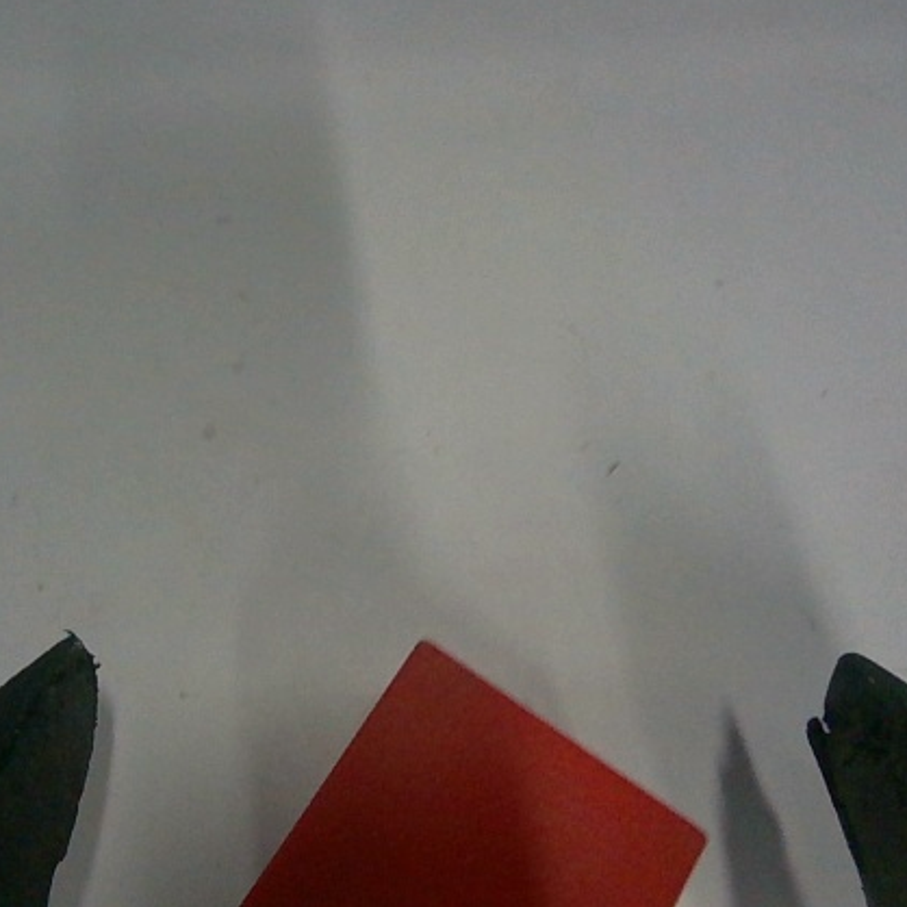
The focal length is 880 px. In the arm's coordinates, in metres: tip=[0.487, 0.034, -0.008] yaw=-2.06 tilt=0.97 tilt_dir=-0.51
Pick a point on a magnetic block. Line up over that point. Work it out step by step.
Magnetic block: pixel (465, 849)
Where the gripper would land: (456, 679)
Offset right in the picture ≈ 0.000 m
Offset up in the picture ≈ -0.018 m
Picture right, in the arm's axes = (cos(yaw), sin(yaw)) = (cos(-2.06), sin(-2.06)) = (-0.470, -0.883)
Picture up, in the arm's axes = (-sin(yaw), cos(yaw)) = (0.883, -0.470)
Move = offset right × picture right + offset up × picture up = 0.000 × (-0.470, -0.883) + (-0.018) × (0.883, -0.470) = (-0.016, 0.008) m
New position = tip + move = (0.487, 0.034) + (-0.016, 0.008) = (0.471, 0.042) m
Length of the move = √((-0.016)² + 0.008²) = 0.018 m
Already lined up (within 0.02 m)? 0.018 < 0.02, so yes
